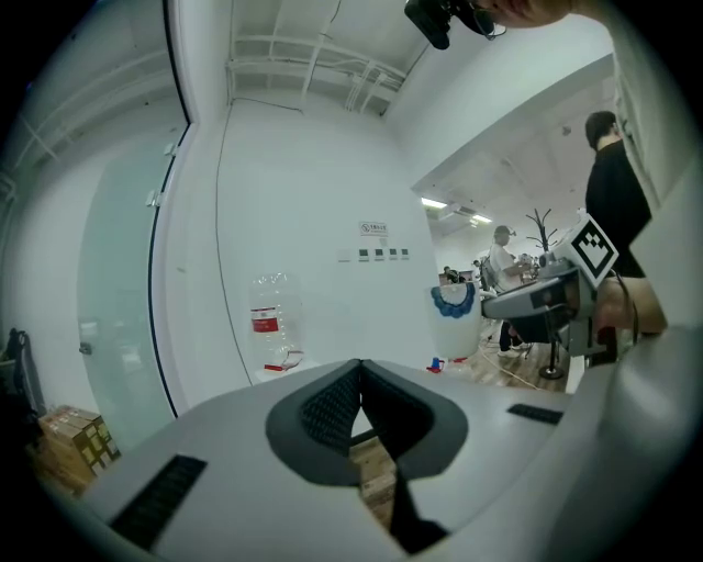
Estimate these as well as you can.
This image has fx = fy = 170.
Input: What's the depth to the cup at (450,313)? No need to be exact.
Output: The cup at (450,313) sits about 17 centimetres away.
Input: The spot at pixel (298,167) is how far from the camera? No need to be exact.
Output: I'd say 111 centimetres.
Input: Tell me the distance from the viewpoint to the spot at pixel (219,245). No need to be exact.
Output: It's roughly 84 centimetres from the lens.
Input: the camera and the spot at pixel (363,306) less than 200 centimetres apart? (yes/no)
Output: yes
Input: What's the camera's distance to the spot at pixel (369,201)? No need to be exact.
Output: 133 centimetres or so.
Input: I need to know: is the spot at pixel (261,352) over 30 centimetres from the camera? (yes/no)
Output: yes
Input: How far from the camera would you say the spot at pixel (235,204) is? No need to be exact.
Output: About 90 centimetres from the camera.
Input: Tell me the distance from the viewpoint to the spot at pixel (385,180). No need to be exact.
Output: The depth is 144 centimetres.
